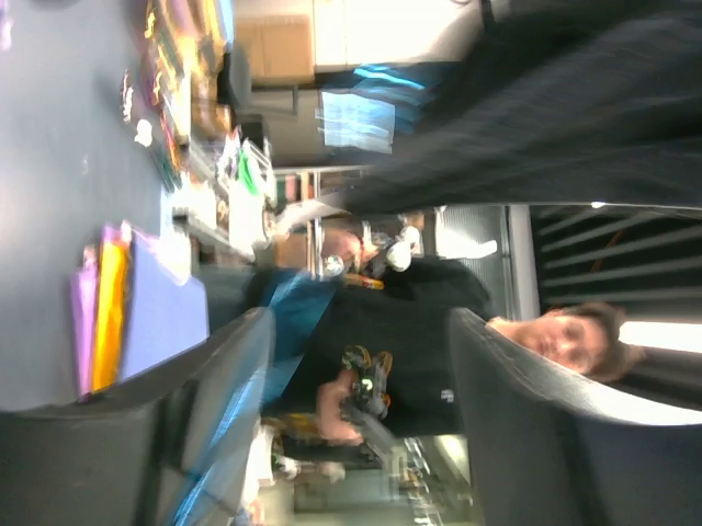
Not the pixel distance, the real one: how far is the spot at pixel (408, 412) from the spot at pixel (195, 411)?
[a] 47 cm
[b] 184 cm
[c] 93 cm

c

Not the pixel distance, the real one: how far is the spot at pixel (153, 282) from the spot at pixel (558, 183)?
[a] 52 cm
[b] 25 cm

a

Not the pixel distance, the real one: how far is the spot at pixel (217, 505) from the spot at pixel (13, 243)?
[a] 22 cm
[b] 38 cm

b

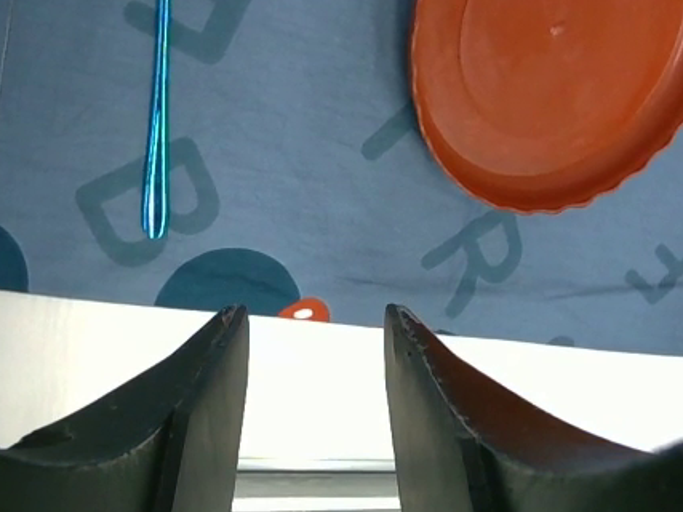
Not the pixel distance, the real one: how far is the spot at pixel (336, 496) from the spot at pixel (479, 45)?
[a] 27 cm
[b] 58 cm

a

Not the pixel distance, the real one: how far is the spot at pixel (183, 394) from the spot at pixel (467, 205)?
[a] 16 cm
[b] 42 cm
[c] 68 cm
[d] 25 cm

d

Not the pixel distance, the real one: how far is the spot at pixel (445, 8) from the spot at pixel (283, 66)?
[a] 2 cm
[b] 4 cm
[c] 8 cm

c

